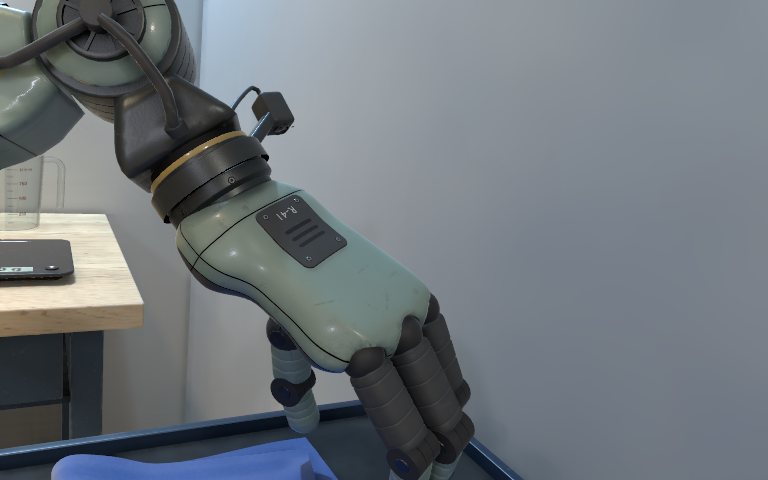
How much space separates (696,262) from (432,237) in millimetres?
276

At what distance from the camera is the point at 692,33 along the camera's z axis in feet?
1.18

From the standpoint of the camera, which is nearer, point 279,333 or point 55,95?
point 55,95

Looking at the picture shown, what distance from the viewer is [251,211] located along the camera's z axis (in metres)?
0.31

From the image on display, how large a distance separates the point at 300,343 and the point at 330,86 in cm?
57.2

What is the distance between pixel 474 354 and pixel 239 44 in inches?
34.21

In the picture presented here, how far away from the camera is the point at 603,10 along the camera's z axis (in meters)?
0.42

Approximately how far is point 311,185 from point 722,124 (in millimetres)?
599

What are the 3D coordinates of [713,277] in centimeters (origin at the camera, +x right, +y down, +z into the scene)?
(18.2, 2.1, 34.8)

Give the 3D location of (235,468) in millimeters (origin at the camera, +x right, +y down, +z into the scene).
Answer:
(-95, 146, 403)

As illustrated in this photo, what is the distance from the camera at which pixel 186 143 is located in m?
0.31

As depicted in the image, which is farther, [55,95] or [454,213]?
[454,213]

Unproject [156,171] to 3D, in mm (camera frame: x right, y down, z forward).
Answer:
(-116, -35, 320)

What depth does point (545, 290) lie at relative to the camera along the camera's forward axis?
18.30 inches

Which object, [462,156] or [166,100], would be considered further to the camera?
[462,156]

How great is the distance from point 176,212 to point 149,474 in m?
0.18

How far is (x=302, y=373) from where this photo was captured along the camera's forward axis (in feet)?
1.29

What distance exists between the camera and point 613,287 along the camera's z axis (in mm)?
409

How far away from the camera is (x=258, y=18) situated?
1.08 metres

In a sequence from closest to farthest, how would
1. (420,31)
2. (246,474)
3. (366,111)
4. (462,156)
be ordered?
(246,474)
(462,156)
(420,31)
(366,111)

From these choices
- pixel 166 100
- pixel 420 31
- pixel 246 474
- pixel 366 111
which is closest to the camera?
pixel 166 100

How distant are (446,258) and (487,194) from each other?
0.270 feet

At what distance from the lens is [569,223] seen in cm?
44.3
